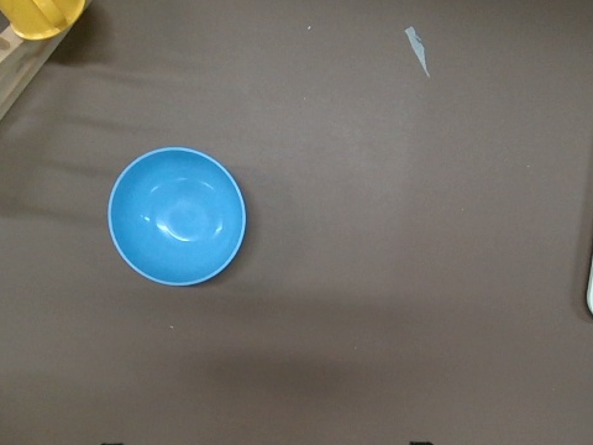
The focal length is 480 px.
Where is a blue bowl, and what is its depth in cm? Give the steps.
Location: (176, 203)
Opposite edges: (177, 147), (177, 284)
Apparent size = 284 - 147 = 137 px
Physical size ~ 13.7 cm
Distance = focal length * physical size / apparent size = 480 * 13.7 / 137 = 48.0 cm
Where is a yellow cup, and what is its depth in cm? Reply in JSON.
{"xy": [41, 0], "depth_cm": 39.6}
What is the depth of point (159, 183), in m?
0.491
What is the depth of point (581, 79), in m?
0.508
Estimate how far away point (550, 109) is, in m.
0.511
